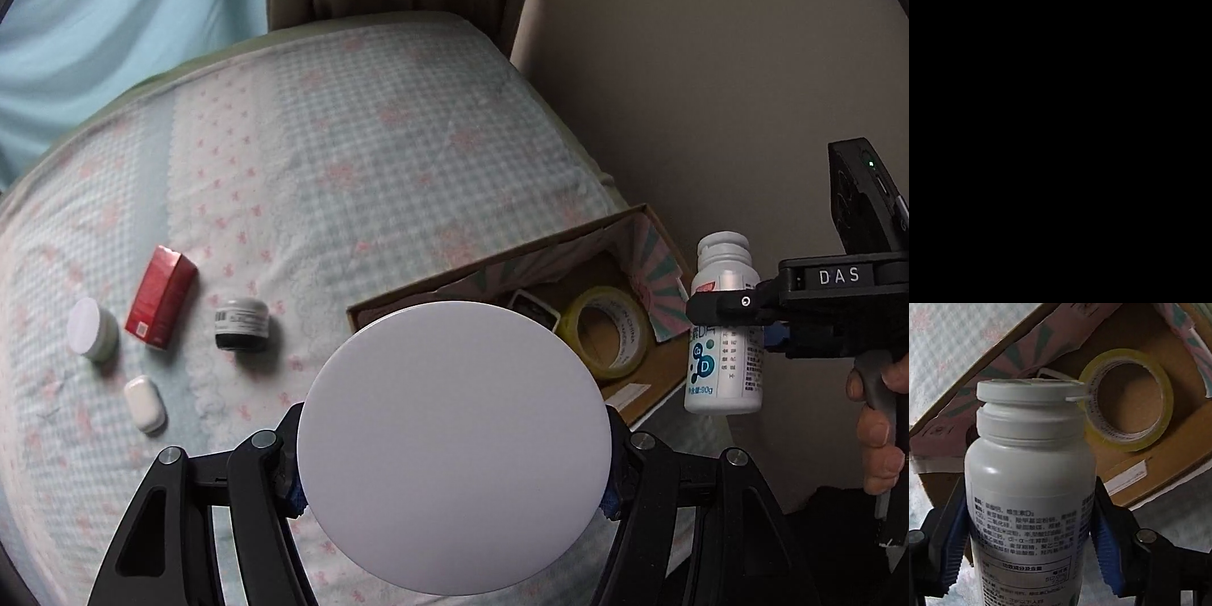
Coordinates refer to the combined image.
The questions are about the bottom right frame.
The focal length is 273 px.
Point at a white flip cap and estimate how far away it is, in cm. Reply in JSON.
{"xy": [1027, 391], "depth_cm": 8.0}
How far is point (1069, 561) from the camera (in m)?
0.089
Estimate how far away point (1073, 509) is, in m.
0.085
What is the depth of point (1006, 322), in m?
0.339
